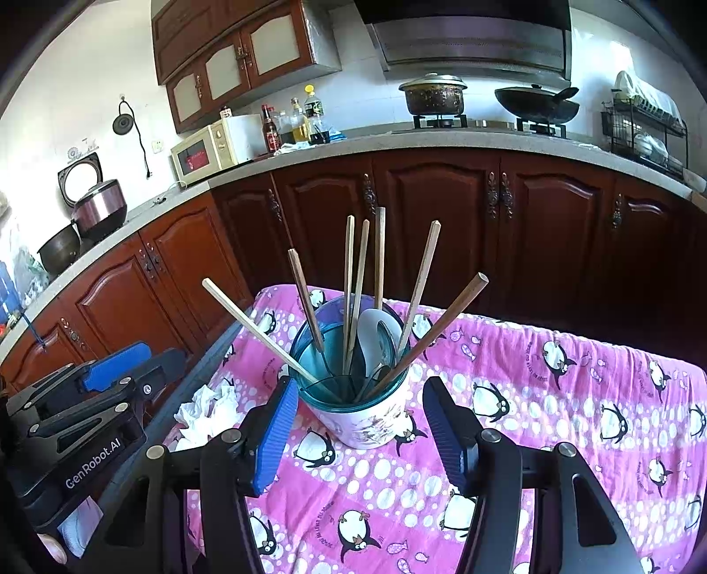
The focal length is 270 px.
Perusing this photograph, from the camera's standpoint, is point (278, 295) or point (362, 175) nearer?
point (278, 295)

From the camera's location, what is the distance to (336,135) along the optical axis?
1040 mm

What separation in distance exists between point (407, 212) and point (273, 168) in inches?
20.67

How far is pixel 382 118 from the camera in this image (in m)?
1.10

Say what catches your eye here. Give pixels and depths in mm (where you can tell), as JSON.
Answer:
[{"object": "white spoon", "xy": [376, 336]}, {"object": "pink penguin cloth", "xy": [553, 442]}, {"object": "white utensil holder", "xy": [367, 420], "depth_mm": 234}]

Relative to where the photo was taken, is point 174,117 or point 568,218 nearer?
point 568,218

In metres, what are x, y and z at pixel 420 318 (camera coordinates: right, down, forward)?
(0.092, 0.006, 0.382)

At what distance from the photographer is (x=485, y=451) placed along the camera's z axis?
71 mm

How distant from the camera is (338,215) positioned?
3.105 ft

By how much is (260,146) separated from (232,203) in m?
0.48

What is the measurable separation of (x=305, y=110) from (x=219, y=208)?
0.60 metres

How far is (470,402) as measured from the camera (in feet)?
1.03

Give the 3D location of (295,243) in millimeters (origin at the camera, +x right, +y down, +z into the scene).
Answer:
(-253, -297, 1102)

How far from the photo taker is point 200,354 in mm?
1165

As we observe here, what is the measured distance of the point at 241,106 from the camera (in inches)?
46.95

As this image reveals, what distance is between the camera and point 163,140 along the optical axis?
111.9 cm

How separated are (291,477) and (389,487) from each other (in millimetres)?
116

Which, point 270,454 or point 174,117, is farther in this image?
point 174,117
